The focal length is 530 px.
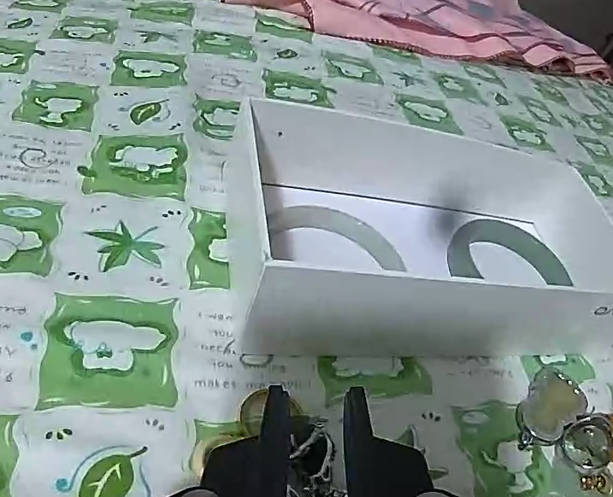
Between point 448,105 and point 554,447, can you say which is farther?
point 448,105

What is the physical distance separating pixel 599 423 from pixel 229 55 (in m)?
0.299

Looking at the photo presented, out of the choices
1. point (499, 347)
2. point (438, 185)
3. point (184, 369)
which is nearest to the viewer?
point (184, 369)

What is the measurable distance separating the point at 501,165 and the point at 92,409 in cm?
21.7

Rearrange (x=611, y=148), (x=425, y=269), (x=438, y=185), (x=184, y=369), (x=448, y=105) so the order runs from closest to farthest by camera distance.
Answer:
(x=184, y=369)
(x=425, y=269)
(x=438, y=185)
(x=448, y=105)
(x=611, y=148)

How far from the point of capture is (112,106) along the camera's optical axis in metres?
0.254

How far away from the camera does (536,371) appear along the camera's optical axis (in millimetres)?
209

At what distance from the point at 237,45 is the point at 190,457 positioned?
0.283 meters

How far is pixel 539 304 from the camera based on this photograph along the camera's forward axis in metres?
0.184

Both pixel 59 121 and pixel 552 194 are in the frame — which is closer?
pixel 59 121

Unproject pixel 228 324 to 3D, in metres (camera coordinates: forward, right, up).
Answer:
(0.182, -0.027, -0.027)

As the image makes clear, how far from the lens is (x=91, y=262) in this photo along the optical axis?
0.592 feet

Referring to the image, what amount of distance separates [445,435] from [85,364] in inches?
4.91

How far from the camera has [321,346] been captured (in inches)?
7.07

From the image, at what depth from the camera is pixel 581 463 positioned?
0.580ft

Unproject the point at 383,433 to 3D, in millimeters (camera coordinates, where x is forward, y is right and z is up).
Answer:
(168, 26, -62)

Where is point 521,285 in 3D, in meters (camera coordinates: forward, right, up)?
(0.173, 0.075, -0.013)

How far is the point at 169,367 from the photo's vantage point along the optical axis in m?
0.162

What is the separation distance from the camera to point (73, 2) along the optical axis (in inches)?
13.14

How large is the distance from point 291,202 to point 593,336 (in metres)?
0.154

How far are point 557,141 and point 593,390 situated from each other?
0.831 feet

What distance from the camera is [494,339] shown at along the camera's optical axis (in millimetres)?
197

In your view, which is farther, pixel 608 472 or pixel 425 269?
pixel 425 269
